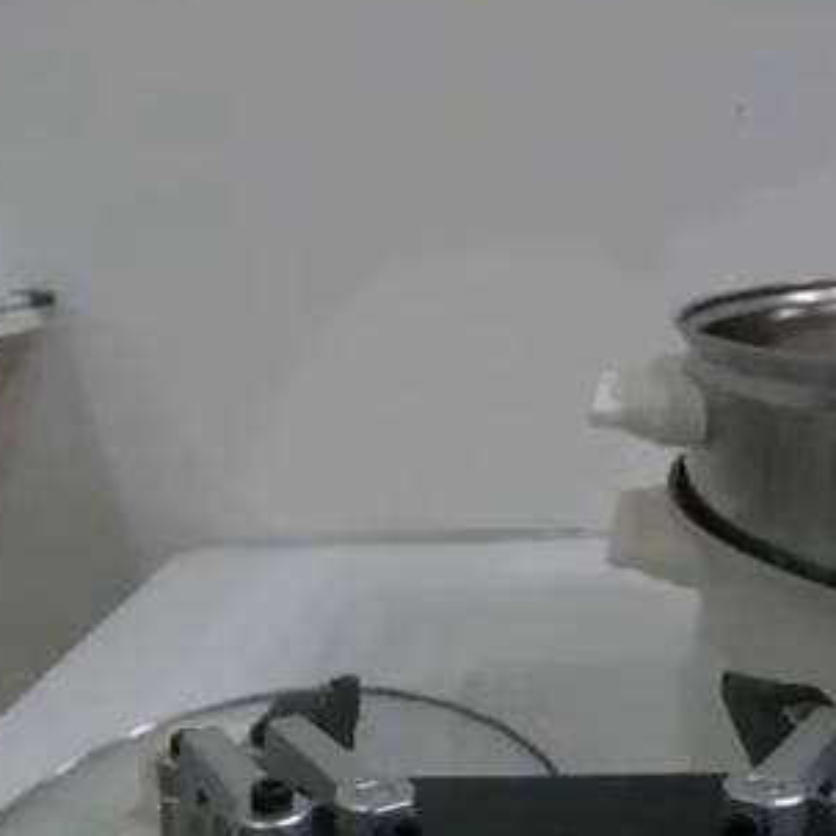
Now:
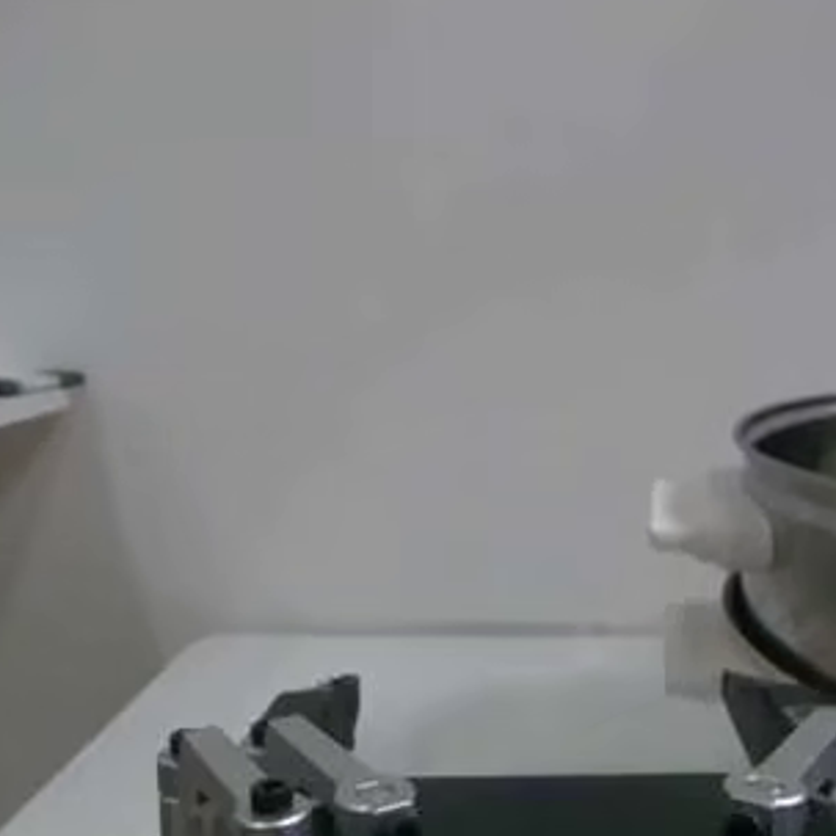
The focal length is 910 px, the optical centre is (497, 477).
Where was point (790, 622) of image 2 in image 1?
[725, 492]
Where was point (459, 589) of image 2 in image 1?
[435, 500]
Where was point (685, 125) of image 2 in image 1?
[650, 25]
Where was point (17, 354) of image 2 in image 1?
out of view
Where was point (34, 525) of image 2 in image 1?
[14, 447]
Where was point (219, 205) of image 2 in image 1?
[182, 117]
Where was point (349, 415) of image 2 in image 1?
[320, 329]
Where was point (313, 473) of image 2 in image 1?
[287, 388]
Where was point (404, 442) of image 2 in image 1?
[376, 355]
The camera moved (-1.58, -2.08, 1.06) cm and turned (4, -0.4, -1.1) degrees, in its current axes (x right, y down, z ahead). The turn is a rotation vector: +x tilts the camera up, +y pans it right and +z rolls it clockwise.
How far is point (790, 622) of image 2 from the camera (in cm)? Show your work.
Same point in image 1: (725, 492)
Lens distortion: small
Corrected for the turn = (725, 492) rotated by (-4, 0.4, 1.1) degrees = (732, 560)
Parallax in y = 560 - 622 = -62 px
Pixels from centre = 560 - 477 = 83 px
Depth = (focal length × move down - pixels from centre × move ahead) / parallax = (910 × (-2.08) - 83 × 1.06) / (-62) = (-1892.8 - 87.98) / (-62) = -1980.78 / (-62) = 31.9 cm
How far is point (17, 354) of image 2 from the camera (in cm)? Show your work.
Same point in image 1: out of view, so can't triangulate
Depth by eye ≈ 72.2 cm
